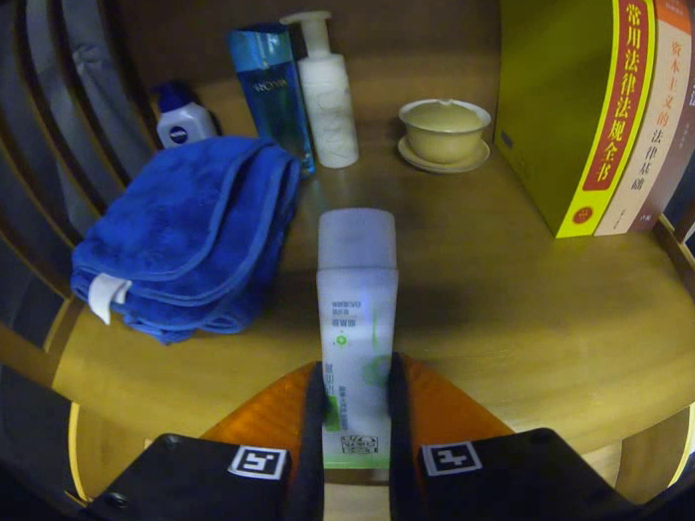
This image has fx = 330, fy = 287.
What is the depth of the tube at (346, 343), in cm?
13.0
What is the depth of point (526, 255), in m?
0.295
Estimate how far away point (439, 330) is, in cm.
25.1
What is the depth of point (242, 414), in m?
0.089
